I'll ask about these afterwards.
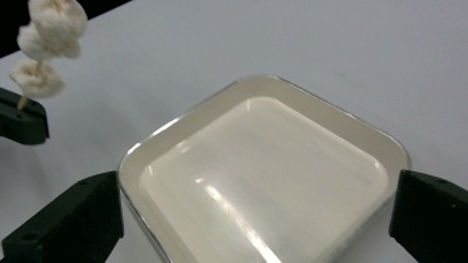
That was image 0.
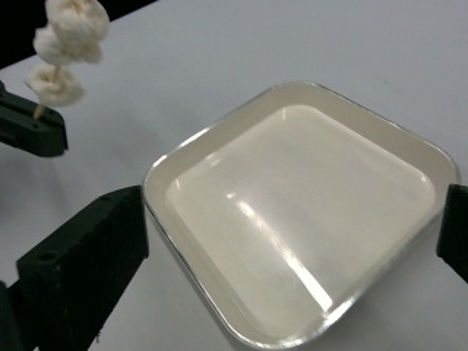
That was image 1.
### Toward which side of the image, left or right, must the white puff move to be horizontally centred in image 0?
Right

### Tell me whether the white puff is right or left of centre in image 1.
Left

